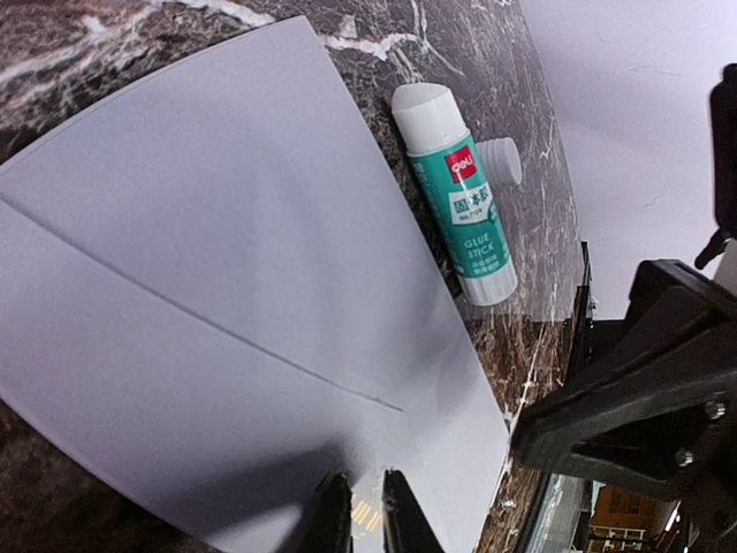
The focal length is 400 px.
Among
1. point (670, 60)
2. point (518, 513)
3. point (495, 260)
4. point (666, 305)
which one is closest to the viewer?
point (666, 305)

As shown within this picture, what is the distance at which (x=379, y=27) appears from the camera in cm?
12.7

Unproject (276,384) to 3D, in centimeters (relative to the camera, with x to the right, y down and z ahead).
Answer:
(-1.8, 2.3, 8.3)

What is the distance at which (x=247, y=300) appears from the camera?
0.258ft

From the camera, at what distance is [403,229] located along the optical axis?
0.13 metres

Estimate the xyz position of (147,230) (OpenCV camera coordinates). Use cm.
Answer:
(-3.7, -0.8, 6.2)

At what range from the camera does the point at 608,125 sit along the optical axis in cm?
47.8

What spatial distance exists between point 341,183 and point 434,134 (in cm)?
3.7

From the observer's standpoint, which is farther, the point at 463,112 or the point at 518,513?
the point at 518,513

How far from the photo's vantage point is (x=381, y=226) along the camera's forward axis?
0.12 meters

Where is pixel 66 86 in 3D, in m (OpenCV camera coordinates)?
(-0.050, -0.033, 0.049)

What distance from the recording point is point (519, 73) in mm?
312

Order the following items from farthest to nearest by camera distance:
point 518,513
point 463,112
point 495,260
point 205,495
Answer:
point 518,513 → point 463,112 → point 495,260 → point 205,495

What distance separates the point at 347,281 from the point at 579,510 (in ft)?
2.72

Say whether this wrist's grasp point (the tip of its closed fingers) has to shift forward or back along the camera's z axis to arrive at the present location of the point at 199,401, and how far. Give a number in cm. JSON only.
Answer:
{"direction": "back", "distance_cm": 2.4}

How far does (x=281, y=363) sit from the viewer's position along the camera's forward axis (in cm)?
8.4

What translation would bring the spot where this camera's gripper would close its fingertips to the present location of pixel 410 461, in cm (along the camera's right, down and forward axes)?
(1.5, 0.7, 2.9)

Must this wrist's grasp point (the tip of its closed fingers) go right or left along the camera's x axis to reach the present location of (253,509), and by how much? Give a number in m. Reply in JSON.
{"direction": "left", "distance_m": 0.025}

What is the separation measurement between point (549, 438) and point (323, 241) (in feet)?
0.25

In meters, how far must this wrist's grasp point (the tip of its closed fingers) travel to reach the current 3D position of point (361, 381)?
0.03

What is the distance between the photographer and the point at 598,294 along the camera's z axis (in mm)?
636

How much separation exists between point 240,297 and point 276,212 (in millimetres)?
21

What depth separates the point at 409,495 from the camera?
0.08 metres

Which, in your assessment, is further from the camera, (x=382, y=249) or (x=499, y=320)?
(x=499, y=320)

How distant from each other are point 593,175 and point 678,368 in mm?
564

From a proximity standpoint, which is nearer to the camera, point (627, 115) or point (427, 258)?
point (427, 258)

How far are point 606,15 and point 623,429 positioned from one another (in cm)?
56.8
